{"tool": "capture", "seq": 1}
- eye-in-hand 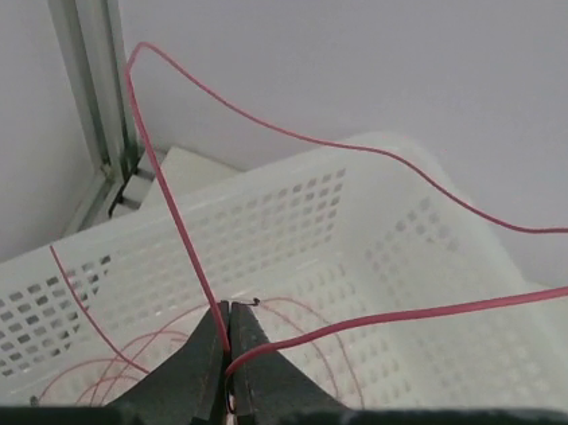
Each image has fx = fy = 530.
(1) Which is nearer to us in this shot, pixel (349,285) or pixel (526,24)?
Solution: pixel (526,24)
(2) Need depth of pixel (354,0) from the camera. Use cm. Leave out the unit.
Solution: 27.7
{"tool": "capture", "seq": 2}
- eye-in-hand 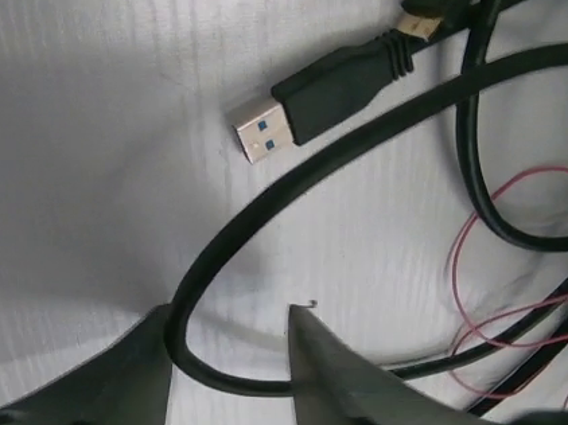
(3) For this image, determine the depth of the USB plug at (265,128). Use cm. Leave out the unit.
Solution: 13.8
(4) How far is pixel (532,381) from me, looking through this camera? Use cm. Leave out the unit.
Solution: 25.1
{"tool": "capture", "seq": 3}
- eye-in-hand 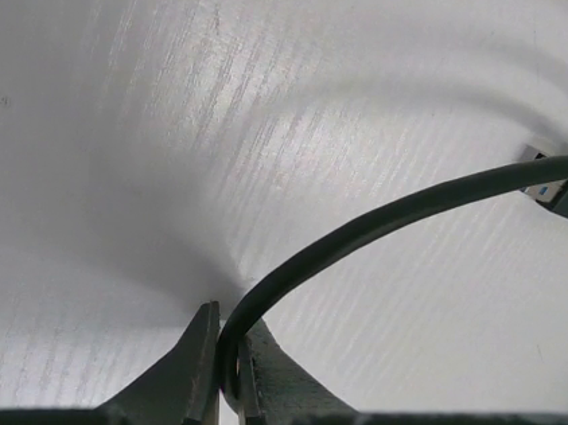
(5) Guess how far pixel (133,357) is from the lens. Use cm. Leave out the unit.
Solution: 15.4
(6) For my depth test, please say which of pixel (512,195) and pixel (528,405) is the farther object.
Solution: pixel (528,405)
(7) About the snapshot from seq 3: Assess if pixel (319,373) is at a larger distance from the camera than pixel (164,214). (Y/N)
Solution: Y
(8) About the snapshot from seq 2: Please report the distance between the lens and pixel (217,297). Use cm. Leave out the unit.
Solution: 15.9
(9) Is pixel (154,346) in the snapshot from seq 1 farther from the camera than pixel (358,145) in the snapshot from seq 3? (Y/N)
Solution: Y
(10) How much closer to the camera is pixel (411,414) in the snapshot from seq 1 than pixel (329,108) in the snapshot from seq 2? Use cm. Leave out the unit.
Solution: 10.7
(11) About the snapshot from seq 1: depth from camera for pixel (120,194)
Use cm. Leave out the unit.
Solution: 44.2
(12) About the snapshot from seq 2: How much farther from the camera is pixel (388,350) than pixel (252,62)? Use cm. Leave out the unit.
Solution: 6.7
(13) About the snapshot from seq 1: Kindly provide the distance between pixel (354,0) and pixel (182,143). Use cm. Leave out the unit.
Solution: 20.4
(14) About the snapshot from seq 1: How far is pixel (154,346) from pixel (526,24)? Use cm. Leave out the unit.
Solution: 28.8
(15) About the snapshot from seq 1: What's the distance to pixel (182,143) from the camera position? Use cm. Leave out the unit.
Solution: 43.5
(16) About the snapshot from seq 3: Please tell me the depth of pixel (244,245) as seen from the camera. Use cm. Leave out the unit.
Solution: 15.1
